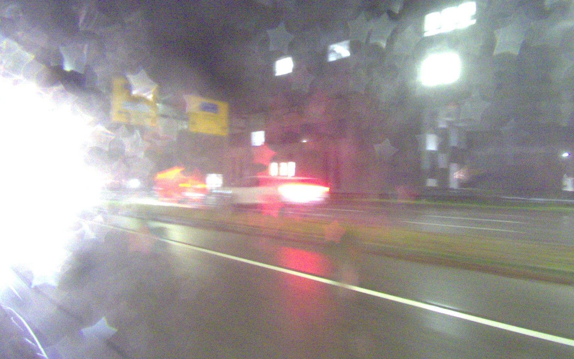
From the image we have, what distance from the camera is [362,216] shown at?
12.3 metres

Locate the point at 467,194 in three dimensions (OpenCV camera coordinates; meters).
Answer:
(13.94, 1.11, 24.96)

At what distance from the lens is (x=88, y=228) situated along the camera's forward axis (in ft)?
32.7

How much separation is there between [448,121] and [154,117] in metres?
27.8

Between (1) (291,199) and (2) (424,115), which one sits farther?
(2) (424,115)

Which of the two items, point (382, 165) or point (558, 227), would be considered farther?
point (382, 165)

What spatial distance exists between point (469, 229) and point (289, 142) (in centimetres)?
2882

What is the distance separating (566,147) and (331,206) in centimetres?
3770

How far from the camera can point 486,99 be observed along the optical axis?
79.2 feet

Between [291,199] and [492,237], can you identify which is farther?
[291,199]

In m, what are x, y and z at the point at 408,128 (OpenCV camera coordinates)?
(10.48, -4.25, 27.85)

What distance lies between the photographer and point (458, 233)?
8.24m

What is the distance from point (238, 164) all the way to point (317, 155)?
1234 centimetres

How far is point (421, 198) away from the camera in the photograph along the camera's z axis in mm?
23778

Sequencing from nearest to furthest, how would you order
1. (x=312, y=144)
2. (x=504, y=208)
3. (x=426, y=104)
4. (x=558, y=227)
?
1. (x=558, y=227)
2. (x=504, y=208)
3. (x=426, y=104)
4. (x=312, y=144)

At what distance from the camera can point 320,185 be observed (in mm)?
10927

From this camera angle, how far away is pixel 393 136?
2874 cm

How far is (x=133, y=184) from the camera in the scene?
60.5 meters

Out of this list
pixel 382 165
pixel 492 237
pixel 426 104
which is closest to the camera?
pixel 492 237

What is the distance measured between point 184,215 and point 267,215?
2949mm

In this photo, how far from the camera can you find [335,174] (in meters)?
32.9

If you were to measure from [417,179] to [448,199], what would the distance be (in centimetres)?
535

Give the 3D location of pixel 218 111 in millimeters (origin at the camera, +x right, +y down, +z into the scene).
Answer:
(-5920, -5757, 28396)
